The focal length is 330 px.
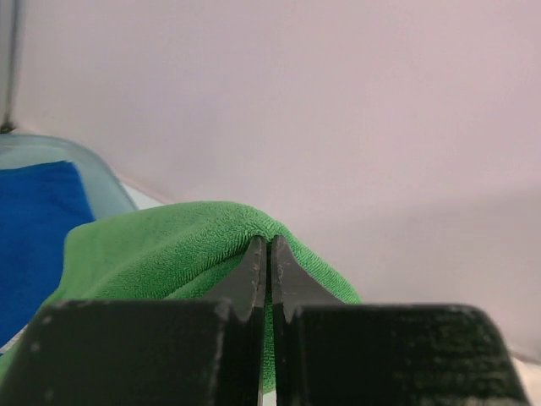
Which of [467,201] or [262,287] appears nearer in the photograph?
[262,287]

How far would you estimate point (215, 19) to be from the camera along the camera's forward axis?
0.400 metres

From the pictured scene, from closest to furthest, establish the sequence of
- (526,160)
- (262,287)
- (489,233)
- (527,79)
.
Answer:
(262,287), (527,79), (526,160), (489,233)

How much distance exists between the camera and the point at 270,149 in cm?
49.8

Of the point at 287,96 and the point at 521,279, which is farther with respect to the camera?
the point at 521,279

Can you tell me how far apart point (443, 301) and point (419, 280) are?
0.085 meters

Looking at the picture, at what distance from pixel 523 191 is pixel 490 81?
19.0 centimetres

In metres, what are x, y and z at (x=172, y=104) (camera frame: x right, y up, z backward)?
(-0.142, 0.142, -0.474)

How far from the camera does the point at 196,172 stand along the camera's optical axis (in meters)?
0.541

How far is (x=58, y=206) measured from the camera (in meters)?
0.432

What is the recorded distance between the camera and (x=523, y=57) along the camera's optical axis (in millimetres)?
383

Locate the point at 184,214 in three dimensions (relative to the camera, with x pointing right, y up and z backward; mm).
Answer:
(-39, -5, -149)

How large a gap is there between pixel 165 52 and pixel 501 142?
469 millimetres

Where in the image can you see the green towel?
(151, 249)

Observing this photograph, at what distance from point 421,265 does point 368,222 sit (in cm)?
14.4

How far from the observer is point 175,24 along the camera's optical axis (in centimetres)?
40.9

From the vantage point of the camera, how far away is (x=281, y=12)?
0.386 meters

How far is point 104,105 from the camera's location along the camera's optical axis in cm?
48.9
